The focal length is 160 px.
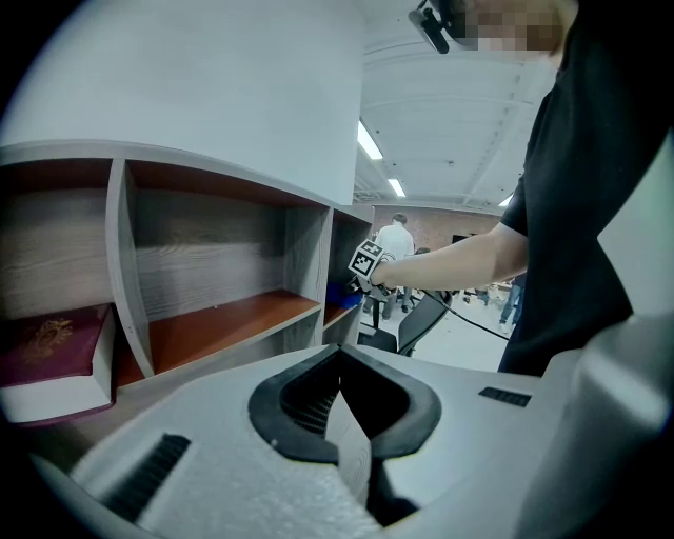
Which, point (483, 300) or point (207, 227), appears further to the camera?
point (483, 300)

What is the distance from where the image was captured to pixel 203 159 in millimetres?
110

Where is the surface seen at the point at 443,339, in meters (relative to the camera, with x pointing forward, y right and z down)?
(1.915, 1.539, 1.054)

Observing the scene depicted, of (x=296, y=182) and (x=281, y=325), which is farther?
(x=296, y=182)

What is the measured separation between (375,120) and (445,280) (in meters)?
2.588

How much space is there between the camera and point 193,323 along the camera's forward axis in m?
0.196

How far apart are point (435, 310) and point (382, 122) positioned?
253.7 centimetres

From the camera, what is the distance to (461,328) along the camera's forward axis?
215.6 centimetres

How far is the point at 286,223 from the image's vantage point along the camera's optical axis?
373mm

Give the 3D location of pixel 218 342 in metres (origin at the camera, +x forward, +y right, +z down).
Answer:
(0.176, -0.163, 0.105)

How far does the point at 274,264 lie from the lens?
370 mm

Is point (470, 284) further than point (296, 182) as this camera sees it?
No

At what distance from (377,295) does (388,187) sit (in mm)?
4492

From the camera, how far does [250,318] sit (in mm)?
248

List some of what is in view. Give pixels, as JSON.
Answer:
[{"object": "book", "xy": [54, 342]}]

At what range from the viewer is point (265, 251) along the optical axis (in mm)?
345

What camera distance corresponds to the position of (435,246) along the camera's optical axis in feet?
13.925

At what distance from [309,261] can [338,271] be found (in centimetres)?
27.5
